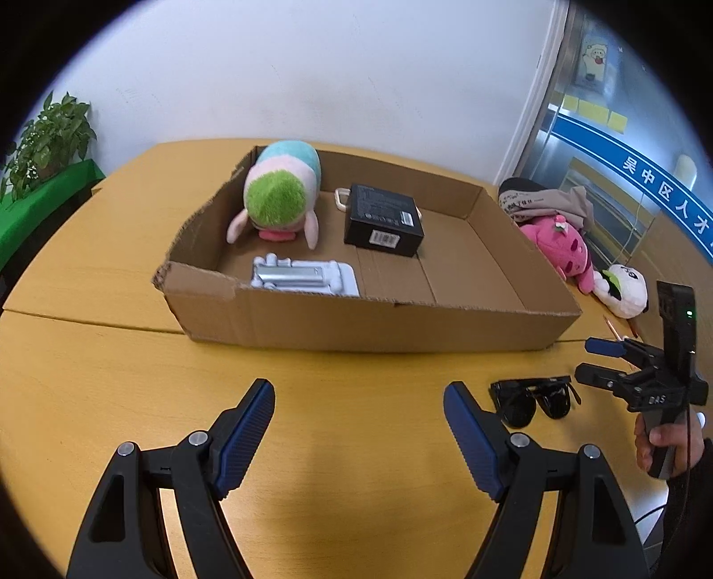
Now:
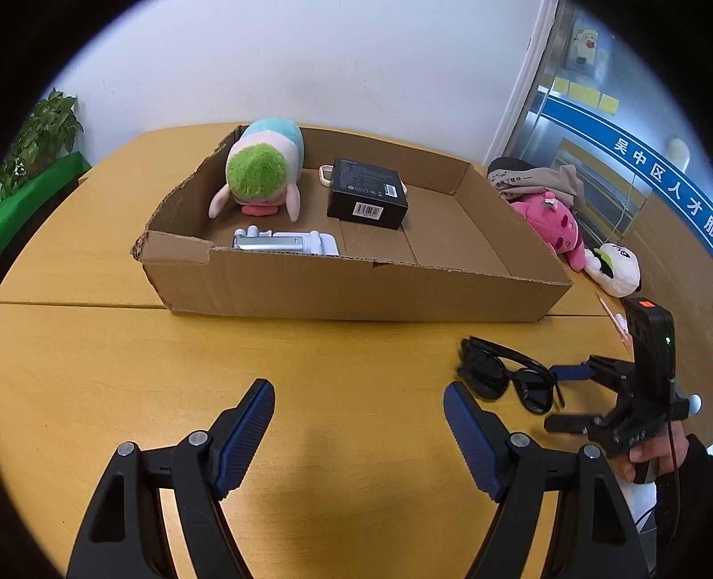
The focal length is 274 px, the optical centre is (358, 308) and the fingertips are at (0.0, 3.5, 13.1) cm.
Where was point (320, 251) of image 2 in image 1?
[340, 284]
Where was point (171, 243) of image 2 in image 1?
[195, 277]
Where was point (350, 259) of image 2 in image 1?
[372, 300]
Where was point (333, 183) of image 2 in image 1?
[350, 209]
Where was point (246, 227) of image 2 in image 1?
[265, 255]
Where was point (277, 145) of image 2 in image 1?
[296, 172]
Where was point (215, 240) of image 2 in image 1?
[234, 268]
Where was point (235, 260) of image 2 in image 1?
[260, 298]
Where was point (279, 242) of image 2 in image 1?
[298, 272]
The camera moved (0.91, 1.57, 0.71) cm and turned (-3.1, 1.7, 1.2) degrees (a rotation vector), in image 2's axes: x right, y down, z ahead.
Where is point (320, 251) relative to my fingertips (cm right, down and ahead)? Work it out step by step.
In image 1: (340, 284)
Lens distortion: small
Without the rotation = (340, 284) rotated by (3.1, -1.7, -1.2) degrees = (331, 269)
Parallax in y = 269 - 251 = 18 px
Pixels from centre = 269 - 308 = -39 px
Depth = (focal length * move down - pixels from centre * move ahead) / parallax = (274 * 1.57 - (-39) * 0.71) / 18 = (430.18 - (-27.69)) / 18 = 457.87 / 18 = 25.4 cm
Right of the camera = (x - centre x) * depth / focal length = (320 - 358) * 25.4 / 274 = -3.5 cm
Down from the camera = (y - centre y) * depth / focal length = (251 - 308) * 25.4 / 274 = -5.3 cm
From the fingertips = (right, down, depth) - fingertips = (-3.5, -5.3, 25.4) - (0.0, 3.5, 13.1) = (-3.5, -8.8, 12.3) cm
Between the fingers? no
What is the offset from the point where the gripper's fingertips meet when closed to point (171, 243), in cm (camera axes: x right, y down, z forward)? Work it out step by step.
In image 1: (195, 277)
Lens distortion: too large to triangulate
Estimated depth ≈ 14.5 cm
Right of the camera ≈ -12.1 cm
Down from the camera ≈ -4.2 cm
From the fingertips = (right, down, depth) - fingertips = (-12.1, -4.2, 14.5) - (0.0, 3.5, 13.1) = (-12.1, -7.7, 1.4) cm
Between the fingers? no
